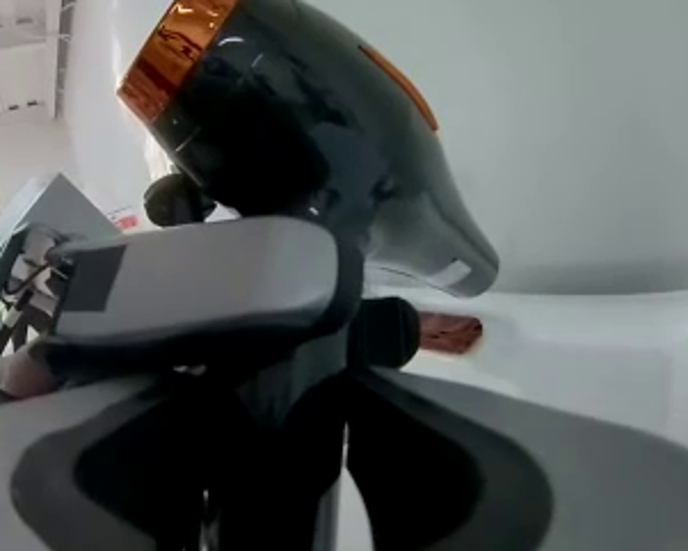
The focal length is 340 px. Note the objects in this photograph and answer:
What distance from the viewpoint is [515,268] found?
67.0 cm

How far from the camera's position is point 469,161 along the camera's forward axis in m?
0.64

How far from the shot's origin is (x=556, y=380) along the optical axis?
0.42 meters

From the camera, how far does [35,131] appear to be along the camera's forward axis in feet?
10.08

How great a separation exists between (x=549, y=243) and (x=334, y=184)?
61.8 cm

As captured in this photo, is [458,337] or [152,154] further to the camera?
[152,154]

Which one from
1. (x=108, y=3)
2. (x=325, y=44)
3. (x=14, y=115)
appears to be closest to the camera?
(x=325, y=44)

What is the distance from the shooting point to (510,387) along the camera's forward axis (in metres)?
0.44

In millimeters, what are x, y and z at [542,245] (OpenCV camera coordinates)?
(366, -42, 617)

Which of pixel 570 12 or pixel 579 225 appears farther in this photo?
pixel 579 225

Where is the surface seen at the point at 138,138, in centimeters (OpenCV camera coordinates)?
(-97.5, -63.4, 136.1)

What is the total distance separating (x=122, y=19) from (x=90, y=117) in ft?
4.65

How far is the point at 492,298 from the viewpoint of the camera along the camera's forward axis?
541mm

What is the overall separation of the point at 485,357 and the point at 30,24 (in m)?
3.54

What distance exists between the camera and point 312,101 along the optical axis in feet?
0.34

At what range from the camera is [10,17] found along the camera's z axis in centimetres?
136.9

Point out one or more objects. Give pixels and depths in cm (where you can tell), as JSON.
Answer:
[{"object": "dryer", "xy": [302, 115], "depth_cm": 10.6}, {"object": "dark handle", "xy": [254, 469]}]

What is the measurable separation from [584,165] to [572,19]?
9.11 inches
